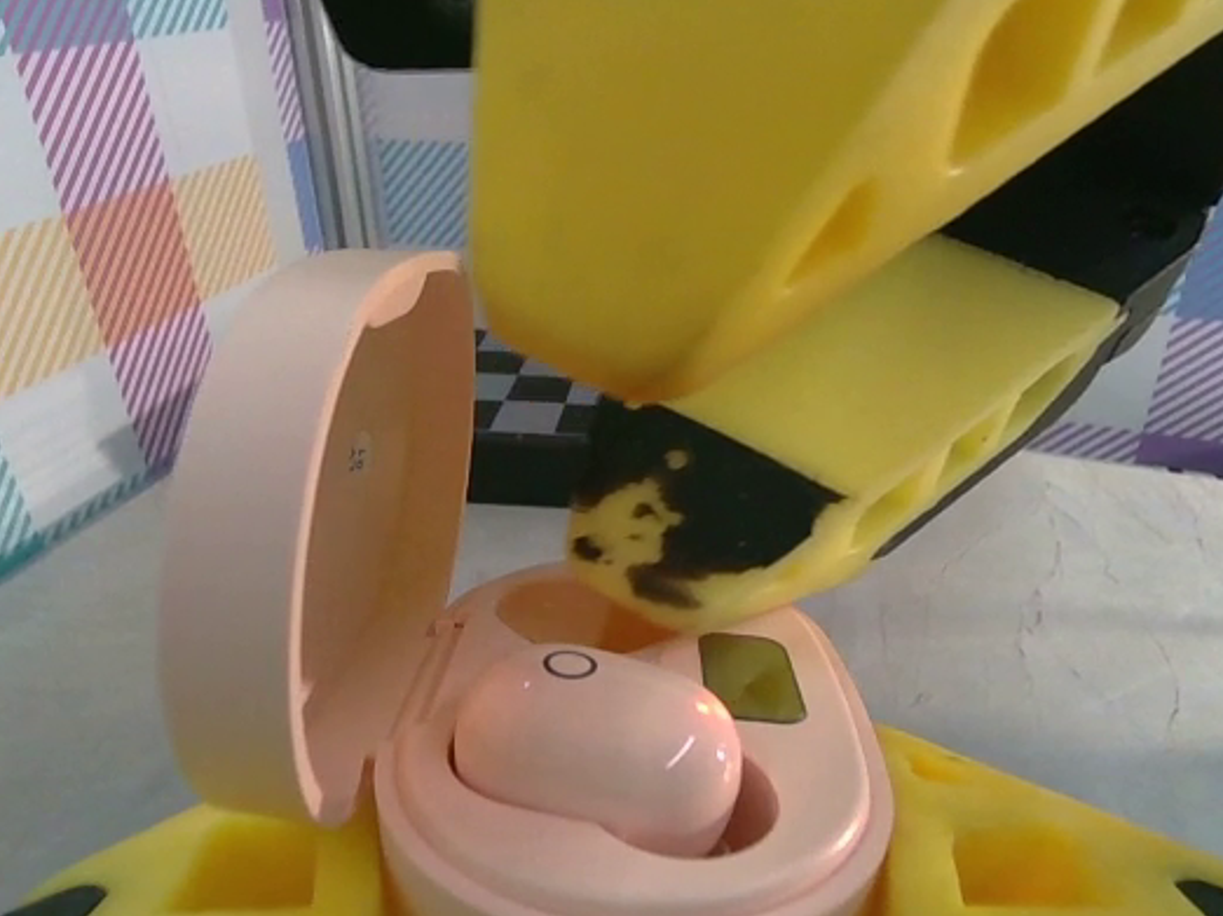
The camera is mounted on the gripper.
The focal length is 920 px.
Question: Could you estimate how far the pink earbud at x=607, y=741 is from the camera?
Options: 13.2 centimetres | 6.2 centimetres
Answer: 6.2 centimetres

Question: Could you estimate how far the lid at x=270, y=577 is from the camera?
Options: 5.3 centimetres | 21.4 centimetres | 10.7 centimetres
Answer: 5.3 centimetres

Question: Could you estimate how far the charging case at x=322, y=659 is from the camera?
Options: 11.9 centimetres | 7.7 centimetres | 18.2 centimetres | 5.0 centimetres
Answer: 7.7 centimetres

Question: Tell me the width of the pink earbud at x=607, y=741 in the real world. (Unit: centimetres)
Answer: 1.2 centimetres

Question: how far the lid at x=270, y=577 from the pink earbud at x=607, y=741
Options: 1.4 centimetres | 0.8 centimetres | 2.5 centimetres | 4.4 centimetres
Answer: 2.5 centimetres

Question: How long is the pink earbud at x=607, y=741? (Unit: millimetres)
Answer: 20 millimetres

